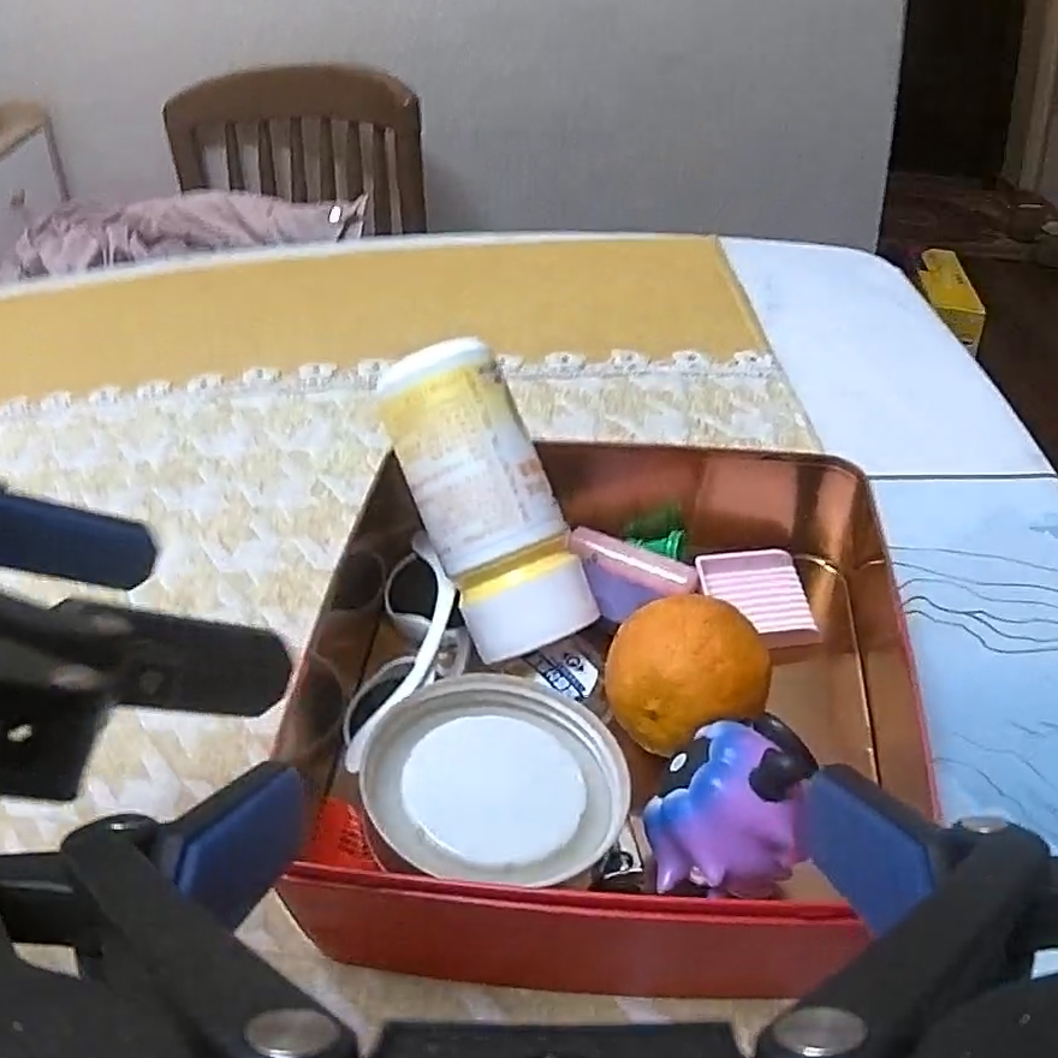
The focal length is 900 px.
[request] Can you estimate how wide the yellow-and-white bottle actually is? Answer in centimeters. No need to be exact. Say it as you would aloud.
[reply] four centimetres
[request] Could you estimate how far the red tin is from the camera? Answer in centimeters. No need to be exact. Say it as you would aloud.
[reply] twenty-one centimetres
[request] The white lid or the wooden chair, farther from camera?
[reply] the wooden chair
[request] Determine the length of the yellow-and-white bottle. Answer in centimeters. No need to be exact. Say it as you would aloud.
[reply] eleven centimetres
